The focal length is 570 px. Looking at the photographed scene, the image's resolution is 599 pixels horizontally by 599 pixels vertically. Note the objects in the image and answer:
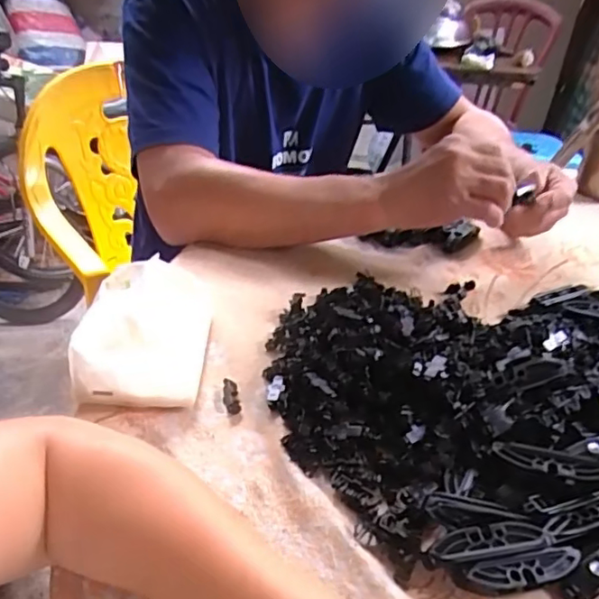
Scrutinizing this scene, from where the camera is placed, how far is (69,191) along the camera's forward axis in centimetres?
171.9

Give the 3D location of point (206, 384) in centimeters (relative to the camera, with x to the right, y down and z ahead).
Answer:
(-7.5, 6.8, 43.9)

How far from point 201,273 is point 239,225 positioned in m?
0.074

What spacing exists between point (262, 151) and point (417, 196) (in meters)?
0.316

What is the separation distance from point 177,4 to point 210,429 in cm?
49.2

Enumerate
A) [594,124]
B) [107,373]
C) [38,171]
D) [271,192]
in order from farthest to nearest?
[38,171]
[594,124]
[271,192]
[107,373]

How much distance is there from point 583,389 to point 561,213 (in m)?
0.296

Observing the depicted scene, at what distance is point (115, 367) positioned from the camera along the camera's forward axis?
0.392 metres

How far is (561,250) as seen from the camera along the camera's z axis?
2.324 feet

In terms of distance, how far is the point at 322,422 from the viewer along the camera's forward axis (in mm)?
398

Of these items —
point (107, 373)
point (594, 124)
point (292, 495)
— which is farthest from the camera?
point (594, 124)

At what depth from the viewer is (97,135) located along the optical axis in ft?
3.816

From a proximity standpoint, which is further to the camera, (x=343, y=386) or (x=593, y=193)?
(x=593, y=193)

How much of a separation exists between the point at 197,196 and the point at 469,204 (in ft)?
0.894

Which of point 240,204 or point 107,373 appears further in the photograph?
point 240,204

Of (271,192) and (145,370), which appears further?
(271,192)

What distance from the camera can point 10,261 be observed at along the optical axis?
1605 millimetres

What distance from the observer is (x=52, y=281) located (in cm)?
168.6

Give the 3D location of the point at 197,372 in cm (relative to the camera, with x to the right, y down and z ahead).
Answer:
(-8.3, 5.9, 44.6)

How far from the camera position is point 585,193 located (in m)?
0.858

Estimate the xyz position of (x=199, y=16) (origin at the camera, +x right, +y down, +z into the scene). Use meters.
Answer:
(-0.112, -0.300, 0.667)

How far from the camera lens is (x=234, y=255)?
24.30 inches

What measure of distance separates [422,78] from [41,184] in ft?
2.236
